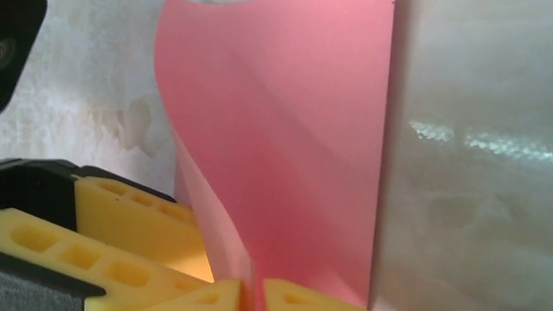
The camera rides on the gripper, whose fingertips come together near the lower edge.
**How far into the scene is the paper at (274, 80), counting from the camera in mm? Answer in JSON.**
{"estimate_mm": 120}

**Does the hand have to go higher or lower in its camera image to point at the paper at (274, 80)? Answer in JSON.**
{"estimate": "up"}

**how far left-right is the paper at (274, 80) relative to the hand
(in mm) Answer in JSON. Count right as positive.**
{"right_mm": 7}

